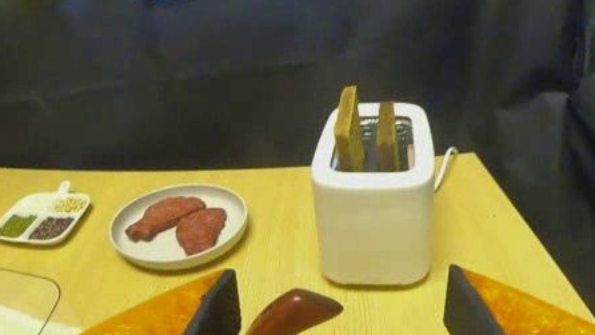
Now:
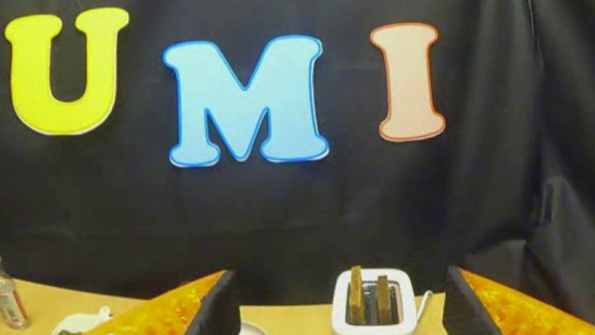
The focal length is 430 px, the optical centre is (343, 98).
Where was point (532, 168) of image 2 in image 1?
[573, 6]
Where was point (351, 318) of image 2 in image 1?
[340, 159]
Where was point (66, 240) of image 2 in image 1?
[31, 109]
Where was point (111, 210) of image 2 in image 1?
[76, 65]
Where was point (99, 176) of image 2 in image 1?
[63, 27]
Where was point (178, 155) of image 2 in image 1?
out of view
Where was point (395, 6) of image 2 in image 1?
out of view
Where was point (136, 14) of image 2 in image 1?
out of view
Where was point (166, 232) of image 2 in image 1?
[137, 85]
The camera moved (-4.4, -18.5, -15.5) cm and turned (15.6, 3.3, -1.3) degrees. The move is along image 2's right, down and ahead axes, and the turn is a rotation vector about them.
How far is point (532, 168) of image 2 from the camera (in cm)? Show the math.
Match in image 1: (573, 6)
Lens distortion: too large to triangulate
Depth ≈ 104.1 cm
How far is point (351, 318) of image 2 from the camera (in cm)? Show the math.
Match in image 1: (340, 159)
Lens distortion: too large to triangulate
Depth ≈ 54.5 cm
